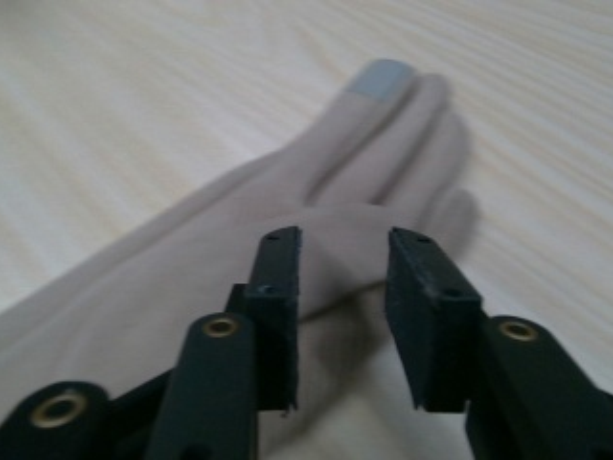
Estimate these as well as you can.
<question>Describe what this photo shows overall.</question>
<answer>A soft, light grey-brown glove lies on a pale surface with a wood-like look. Two dark gripper jaws reach in from the bottom of the view, in front of the glove. The picture is somewhat blurry.</answer>
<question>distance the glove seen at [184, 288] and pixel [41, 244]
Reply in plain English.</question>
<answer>About 6.9 cm, straight-line.</answer>
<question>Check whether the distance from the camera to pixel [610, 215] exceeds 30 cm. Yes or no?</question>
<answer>no</answer>
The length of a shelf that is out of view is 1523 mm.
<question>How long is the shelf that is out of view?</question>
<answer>1523 mm</answer>
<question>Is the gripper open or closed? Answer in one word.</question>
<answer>Open</answer>
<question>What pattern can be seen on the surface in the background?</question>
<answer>It has pale, streaky lines like wood grain.</answer>
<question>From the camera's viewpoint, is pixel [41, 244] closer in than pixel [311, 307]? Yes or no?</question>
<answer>no</answer>
